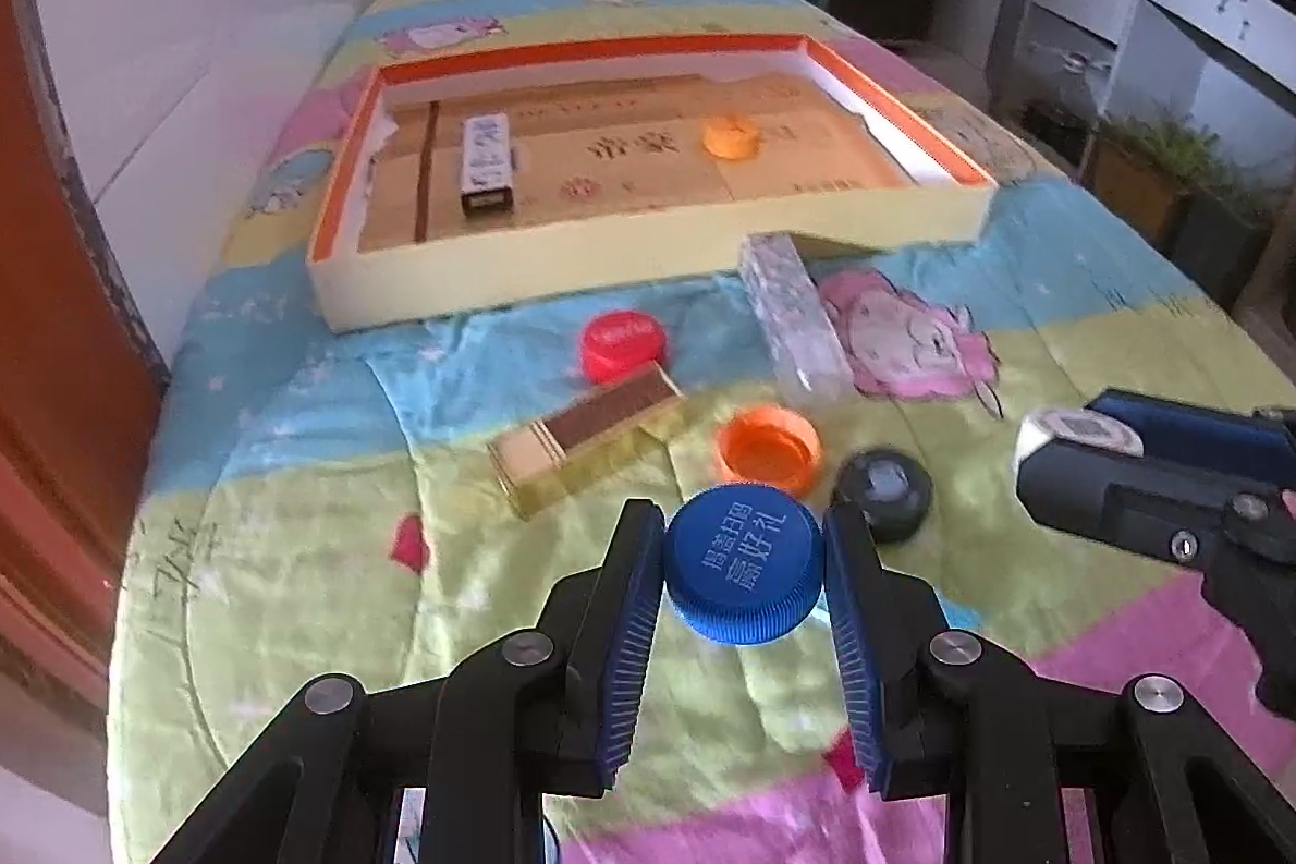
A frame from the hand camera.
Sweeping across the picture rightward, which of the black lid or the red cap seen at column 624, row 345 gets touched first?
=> the red cap
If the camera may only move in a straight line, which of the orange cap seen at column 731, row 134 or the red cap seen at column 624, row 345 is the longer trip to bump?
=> the orange cap
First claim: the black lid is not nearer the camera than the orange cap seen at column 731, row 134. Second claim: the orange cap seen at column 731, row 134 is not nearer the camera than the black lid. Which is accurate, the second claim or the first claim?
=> the second claim
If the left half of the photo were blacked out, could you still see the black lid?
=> yes
